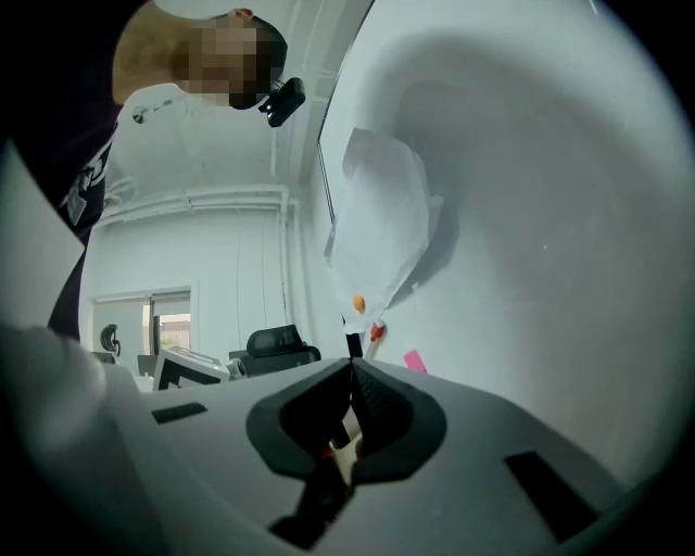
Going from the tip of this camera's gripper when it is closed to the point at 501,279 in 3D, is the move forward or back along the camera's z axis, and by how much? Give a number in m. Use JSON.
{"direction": "back", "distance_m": 0.020}

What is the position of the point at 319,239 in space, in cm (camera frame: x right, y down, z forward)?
(-38.3, -44.6, 190.0)

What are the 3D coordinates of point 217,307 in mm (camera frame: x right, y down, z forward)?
(-1473, 342, 1483)

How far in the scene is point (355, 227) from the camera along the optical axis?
255mm

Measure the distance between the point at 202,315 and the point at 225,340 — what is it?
38.5 cm

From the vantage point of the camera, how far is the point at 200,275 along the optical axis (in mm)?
1496

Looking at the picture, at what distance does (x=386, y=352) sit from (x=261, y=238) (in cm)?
214.9

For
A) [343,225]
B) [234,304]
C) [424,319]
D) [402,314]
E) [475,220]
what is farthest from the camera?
[234,304]

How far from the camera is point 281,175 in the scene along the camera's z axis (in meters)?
2.123

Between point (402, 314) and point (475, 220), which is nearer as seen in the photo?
point (475, 220)

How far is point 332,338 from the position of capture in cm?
175.6

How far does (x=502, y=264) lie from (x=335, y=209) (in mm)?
350

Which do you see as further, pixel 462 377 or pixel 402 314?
pixel 402 314

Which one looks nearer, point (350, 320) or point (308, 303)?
point (350, 320)

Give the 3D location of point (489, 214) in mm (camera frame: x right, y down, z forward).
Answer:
(94, -43, 89)

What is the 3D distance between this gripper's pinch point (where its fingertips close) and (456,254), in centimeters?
11.6

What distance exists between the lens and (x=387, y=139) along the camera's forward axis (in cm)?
14.0

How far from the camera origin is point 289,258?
1936 mm

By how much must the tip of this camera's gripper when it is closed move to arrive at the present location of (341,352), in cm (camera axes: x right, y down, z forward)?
(-10.8, 78.6, 160.7)

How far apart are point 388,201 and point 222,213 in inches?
99.52

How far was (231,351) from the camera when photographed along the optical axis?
140.5 cm

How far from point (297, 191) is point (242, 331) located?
2.103 m

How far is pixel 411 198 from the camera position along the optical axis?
0.130m

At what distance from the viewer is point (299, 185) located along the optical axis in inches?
93.04

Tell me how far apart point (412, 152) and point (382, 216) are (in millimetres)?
79

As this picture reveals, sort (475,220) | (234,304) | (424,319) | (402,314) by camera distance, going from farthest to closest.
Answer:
(234,304)
(402,314)
(424,319)
(475,220)

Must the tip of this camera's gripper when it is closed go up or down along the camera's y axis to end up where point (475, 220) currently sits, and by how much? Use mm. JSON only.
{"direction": "up", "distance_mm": 94}
